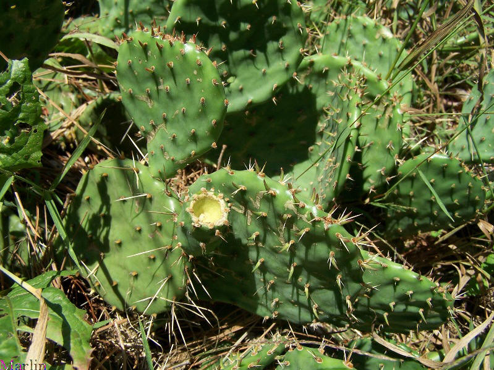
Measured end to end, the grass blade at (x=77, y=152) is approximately 6.3 cm.
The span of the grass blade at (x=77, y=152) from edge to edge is 0.5 cm.
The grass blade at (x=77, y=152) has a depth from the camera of 38.6 cm.
